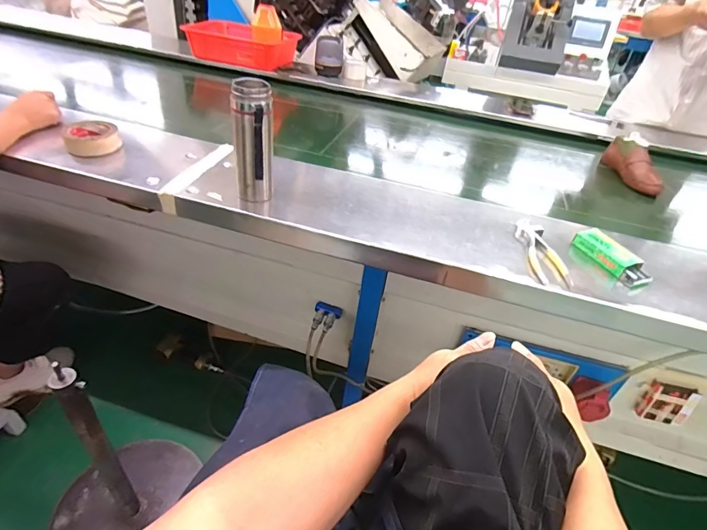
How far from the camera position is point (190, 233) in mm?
1035

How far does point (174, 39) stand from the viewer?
6.523ft

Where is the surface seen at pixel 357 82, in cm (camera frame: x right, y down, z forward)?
(1.5, -69.6, 153.8)

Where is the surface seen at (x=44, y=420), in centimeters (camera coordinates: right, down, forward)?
(-86.6, 43.5, 113.2)

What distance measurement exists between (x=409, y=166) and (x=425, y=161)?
11.6 cm

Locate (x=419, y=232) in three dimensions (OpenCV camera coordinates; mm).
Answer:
(118, -58, 726)

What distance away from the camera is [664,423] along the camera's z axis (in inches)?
35.79

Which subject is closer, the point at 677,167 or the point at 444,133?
the point at 677,167

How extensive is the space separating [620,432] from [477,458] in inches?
32.57

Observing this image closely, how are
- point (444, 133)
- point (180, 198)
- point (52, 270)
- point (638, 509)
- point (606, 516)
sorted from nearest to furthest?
point (606, 516) → point (180, 198) → point (52, 270) → point (638, 509) → point (444, 133)

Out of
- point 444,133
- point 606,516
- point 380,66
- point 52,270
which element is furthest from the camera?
point 444,133

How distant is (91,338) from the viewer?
3.968ft

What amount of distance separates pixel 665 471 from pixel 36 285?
160.5 cm

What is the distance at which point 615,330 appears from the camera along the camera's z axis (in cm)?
82.4

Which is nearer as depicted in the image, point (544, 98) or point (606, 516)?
point (606, 516)

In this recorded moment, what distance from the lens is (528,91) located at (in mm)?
2144

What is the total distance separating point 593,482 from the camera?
0.357 m

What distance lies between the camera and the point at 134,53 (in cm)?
191.2

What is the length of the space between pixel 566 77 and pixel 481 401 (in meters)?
2.241

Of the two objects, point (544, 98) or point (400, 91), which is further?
point (544, 98)

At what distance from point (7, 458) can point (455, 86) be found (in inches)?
94.31

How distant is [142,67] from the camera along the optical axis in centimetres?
201.6

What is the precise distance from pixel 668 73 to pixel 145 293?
1.861 metres
